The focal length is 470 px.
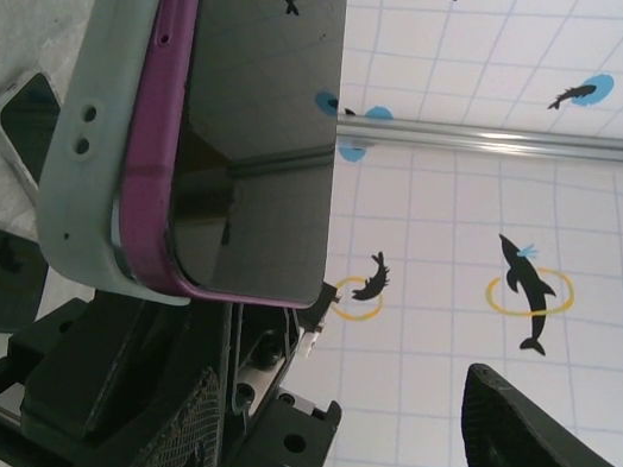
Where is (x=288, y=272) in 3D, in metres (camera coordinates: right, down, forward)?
(-0.005, 0.009, 0.106)

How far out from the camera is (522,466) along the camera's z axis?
0.07 metres

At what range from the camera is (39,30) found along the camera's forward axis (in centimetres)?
39.0

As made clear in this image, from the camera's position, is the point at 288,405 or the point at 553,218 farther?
the point at 553,218

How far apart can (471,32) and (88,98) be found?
0.62m

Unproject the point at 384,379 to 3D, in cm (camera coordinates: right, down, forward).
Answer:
(10.5, 20.8, 66.1)

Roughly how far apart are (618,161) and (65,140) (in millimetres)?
881

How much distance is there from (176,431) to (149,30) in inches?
2.41

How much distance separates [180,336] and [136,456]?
4.5cm

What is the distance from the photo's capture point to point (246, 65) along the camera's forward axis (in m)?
0.08

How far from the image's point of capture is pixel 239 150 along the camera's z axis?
3.22 inches

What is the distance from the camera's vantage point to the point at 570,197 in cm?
74.8

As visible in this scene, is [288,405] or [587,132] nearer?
[288,405]

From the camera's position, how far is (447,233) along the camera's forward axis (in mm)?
735

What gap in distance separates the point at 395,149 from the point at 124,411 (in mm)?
723

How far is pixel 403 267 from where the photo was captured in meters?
0.72

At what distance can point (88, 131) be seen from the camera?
0.224 ft

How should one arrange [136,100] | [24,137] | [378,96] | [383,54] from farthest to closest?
[378,96] → [383,54] → [24,137] → [136,100]

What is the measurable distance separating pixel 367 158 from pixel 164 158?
0.74 metres

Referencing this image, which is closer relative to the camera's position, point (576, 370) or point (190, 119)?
point (190, 119)

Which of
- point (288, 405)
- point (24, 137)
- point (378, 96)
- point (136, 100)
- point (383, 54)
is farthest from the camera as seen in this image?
point (378, 96)

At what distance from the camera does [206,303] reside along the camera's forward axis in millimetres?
105

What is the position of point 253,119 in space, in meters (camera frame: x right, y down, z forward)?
(-0.010, -0.021, 0.085)
